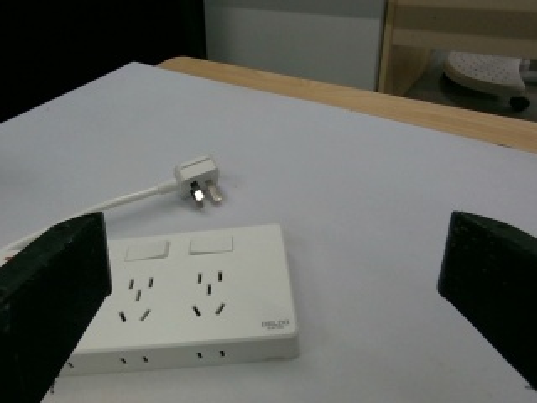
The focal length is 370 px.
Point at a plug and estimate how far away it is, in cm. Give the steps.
Position in the image: (198, 172)
Endpoints: (193, 160), (202, 201)
Apparent size = sqrt((202 - 193)^2 + (201 - 160)^2) = 42 px
Real size: about 3.5 cm
Depth = focal length * real size / apparent size = 370 * 3.5 / 42 = 30.8 cm
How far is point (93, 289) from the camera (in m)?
0.083
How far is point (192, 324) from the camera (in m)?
0.202
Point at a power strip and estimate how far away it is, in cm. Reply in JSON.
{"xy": [198, 311], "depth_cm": 20.8}
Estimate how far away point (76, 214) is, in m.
0.311
